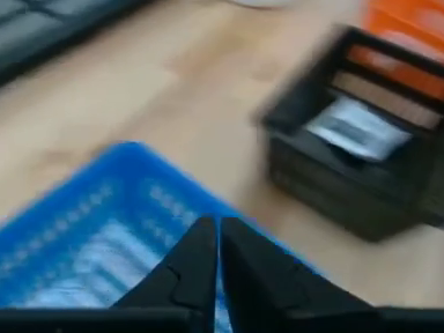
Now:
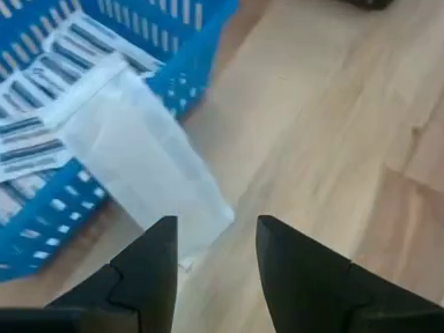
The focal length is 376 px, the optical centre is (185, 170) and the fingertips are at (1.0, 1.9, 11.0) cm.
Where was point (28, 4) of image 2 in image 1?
[75, 224]
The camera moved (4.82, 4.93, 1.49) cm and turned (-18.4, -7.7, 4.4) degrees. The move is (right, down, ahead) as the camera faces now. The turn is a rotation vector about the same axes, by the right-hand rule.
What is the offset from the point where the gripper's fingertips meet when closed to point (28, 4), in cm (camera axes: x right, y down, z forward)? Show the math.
Same point in image 1: (75, 224)
Lens distortion: small
Corrected for the turn = (75, 224) rotated by (18.4, 7.7, -4.4) degrees = (128, 109)
Shift in y = 109 - 4 = 105 px
Pixels from centre = 109 - 170 = -61 px
Depth = (focal length × move down - pixels from centre × move ahead) / shift = (376 × 4.93 - (-61) × 1.49) / 105 = (1853.68 - (-90.89)) / 105 = 1944.57 / 105 = 18.5 cm
Right of the camera ≈ -7.8 cm
Down from the camera ≈ -8.3 cm
Offset = (right, down, depth) - fingertips = (-7.8, -8.3, 18.5) - (1.0, 1.9, 11.0) = (-8.8, -10.2, 7.5) cm
Between the fingers? no
